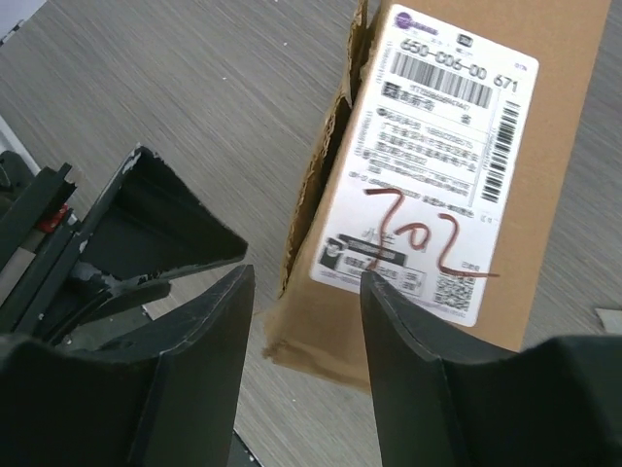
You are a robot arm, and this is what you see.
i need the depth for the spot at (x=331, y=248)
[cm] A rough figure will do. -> 16 cm
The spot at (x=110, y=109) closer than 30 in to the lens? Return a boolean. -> true
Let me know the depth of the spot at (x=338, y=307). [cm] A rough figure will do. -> 16 cm
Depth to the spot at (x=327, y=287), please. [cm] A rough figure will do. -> 16 cm
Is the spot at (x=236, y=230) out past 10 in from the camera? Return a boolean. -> true
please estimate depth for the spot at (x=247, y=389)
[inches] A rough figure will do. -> 13 in
